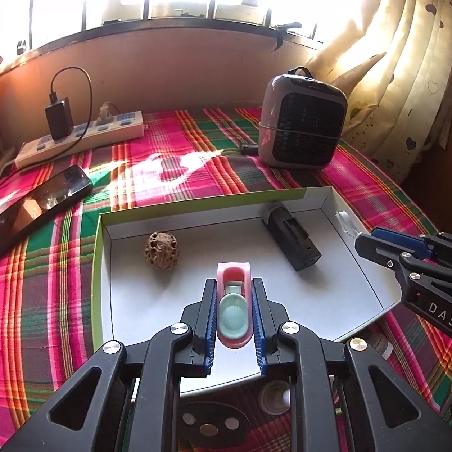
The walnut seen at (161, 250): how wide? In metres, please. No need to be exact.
Around 0.03 m, I'd say.
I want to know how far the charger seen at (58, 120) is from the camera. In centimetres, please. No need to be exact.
I'd estimate 25 cm.
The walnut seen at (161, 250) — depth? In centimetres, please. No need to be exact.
Approximately 16 cm.
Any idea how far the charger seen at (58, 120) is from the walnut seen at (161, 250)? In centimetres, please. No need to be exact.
About 32 cm.
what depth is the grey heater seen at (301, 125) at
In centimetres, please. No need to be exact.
About 25 cm from the camera.
